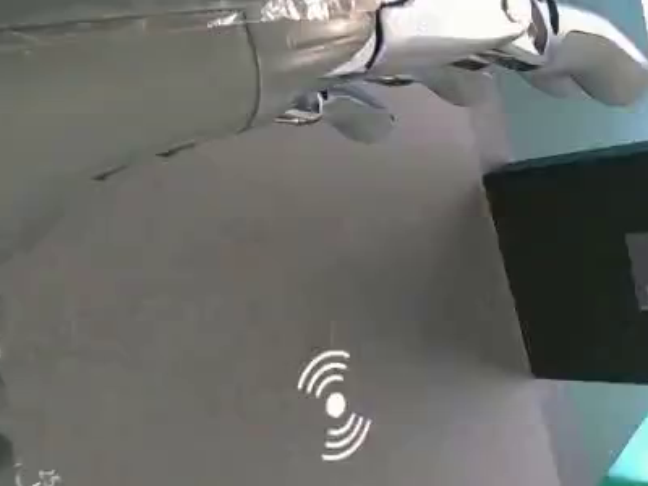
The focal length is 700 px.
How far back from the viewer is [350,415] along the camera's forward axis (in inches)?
14.28

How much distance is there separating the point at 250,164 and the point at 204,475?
0.450 ft

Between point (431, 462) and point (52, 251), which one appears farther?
point (431, 462)

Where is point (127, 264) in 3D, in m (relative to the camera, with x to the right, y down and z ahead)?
(-0.073, 0.009, 0.289)

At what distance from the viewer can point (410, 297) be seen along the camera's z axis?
1.317 ft

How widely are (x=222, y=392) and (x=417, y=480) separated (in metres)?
0.145

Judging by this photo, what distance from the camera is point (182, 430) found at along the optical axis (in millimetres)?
299

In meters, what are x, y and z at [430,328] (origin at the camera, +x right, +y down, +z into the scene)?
(0.064, 0.051, 0.412)

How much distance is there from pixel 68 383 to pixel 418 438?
0.201 metres

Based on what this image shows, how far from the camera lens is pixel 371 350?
37.7 centimetres

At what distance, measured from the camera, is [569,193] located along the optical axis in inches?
16.23

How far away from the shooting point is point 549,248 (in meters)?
0.434

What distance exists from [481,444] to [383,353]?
11.3 cm

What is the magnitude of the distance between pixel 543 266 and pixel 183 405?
25.0 cm

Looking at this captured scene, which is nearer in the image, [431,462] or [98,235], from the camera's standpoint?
[98,235]

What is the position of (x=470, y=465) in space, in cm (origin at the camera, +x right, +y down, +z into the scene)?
(9.3, 14.2, 42.9)

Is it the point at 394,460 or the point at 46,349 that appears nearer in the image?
the point at 46,349

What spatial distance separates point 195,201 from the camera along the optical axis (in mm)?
311

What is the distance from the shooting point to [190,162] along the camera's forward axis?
0.311 meters

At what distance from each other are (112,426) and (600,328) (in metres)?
0.293

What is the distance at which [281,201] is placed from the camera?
34.2 centimetres
